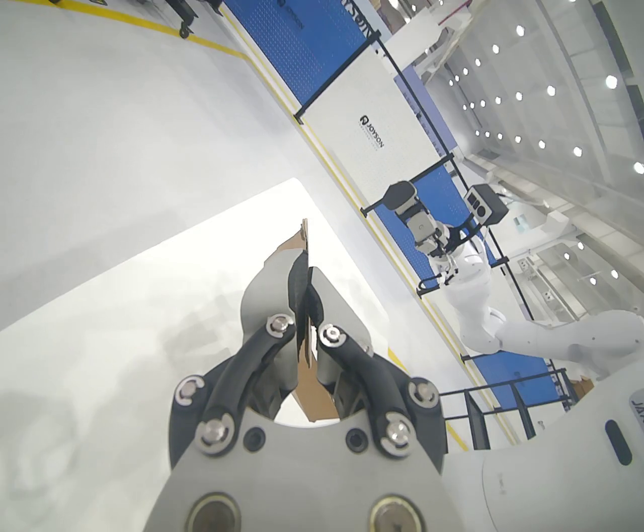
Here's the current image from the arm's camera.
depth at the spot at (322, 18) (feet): 7.7
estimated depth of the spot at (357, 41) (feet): 7.7
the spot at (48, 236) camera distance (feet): 2.3
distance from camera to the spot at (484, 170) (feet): 17.3
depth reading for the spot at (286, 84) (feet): 9.3
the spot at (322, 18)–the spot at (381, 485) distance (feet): 11.6
